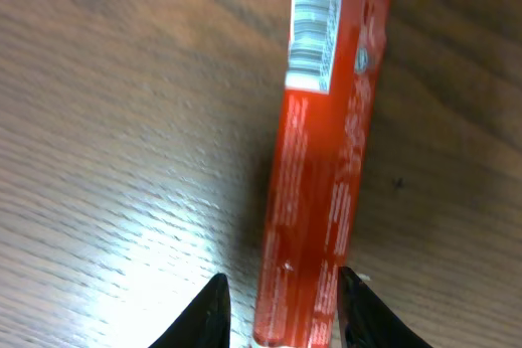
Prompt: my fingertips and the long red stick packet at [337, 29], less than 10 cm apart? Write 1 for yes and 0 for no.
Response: 1

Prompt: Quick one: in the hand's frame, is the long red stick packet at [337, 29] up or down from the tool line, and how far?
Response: up: 7.1 cm

